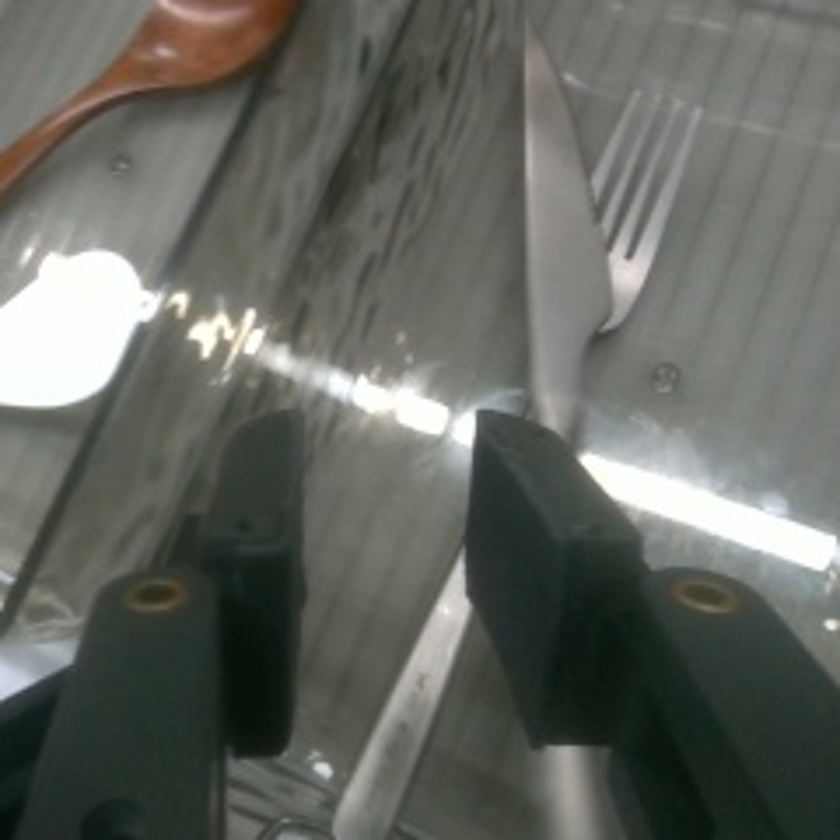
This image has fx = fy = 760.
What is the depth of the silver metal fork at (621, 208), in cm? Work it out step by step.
Physical size: about 1.9 cm
Opposite edges: (595, 199), (664, 224)
Size in pixels = sqrt((664 - 595)^2 + (224 - 199)^2) = 73 px
Depth = focal length * physical size / size in pixels = 760 * 1.9 / 73 = 19.8 cm
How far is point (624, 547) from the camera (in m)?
0.072
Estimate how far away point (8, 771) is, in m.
0.063
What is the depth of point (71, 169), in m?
0.248
